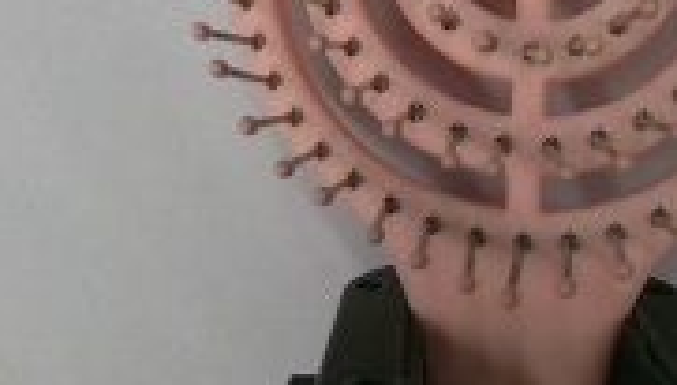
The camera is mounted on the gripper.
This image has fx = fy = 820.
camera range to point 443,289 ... 7 cm.
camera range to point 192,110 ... 11 cm.
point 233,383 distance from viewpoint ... 12 cm.
